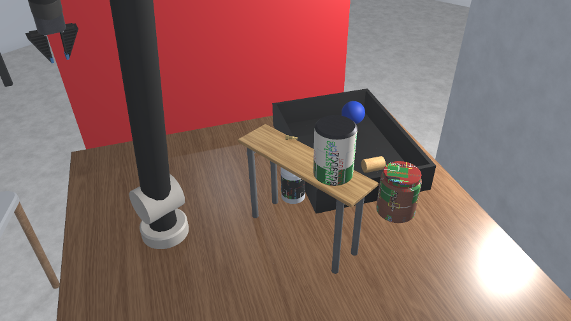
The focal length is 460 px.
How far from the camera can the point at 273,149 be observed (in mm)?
929

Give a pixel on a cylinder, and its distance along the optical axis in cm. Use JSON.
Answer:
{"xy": [373, 164], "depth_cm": 117.1}

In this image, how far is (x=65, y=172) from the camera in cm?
230.5

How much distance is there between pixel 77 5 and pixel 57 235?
107.1cm

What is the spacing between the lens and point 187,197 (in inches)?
44.41

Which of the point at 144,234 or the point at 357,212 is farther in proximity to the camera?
the point at 144,234

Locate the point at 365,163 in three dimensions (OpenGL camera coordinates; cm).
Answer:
(20.3, -0.7, -117.0)

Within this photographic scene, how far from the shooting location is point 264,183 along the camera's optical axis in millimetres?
1166

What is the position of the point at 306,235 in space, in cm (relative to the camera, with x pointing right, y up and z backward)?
(4.6, -16.7, -102.2)

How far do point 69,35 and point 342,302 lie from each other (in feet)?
2.641

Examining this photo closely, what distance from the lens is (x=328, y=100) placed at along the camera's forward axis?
4.508ft

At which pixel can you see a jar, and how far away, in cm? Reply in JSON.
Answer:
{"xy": [399, 192], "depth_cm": 98.6}

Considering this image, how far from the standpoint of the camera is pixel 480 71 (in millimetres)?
1444

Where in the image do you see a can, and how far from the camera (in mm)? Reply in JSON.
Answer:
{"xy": [334, 149], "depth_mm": 782}

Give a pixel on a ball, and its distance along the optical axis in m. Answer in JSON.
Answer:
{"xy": [354, 111], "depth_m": 1.280}

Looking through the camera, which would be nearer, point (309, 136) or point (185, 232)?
point (185, 232)

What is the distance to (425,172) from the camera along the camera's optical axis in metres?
1.096

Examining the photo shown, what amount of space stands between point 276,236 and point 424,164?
40.7 cm

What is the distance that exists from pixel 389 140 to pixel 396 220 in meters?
0.325

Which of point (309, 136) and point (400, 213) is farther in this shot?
point (309, 136)

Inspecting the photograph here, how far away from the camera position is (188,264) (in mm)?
961
